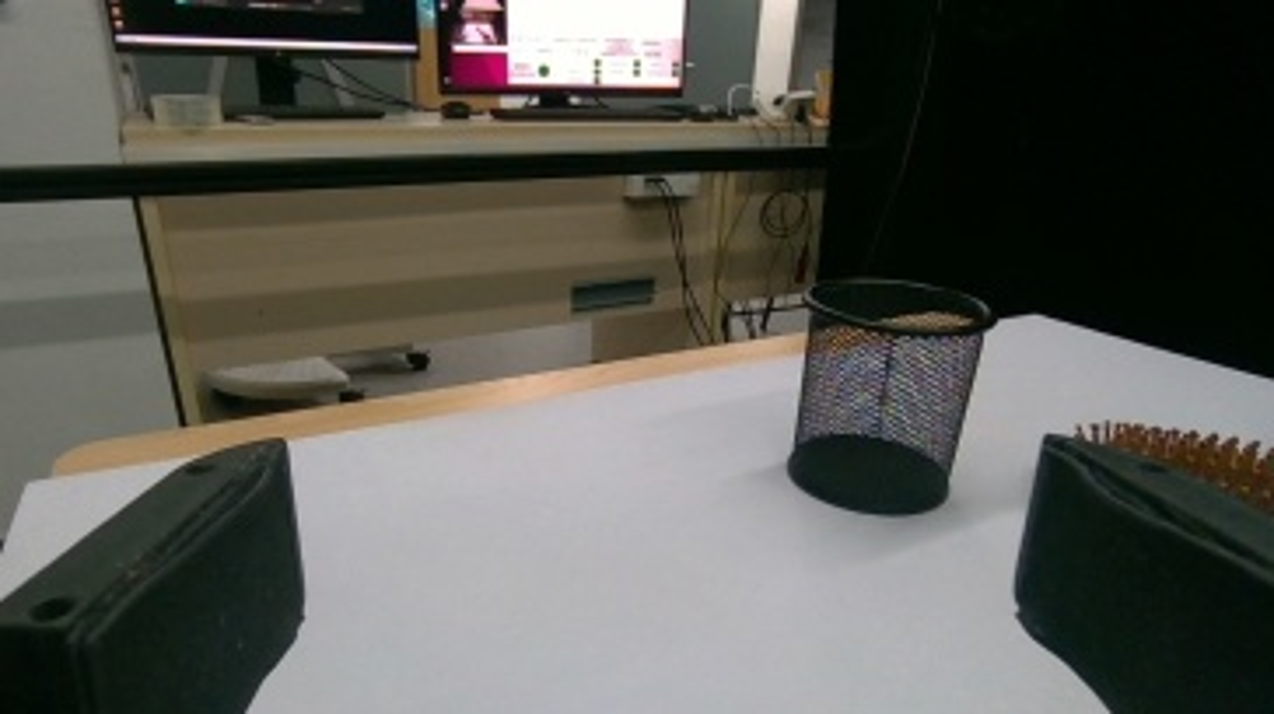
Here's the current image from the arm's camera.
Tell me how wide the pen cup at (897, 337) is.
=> 7.5 cm
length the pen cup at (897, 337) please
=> 12.6 cm
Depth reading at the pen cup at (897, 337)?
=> 33.5 cm
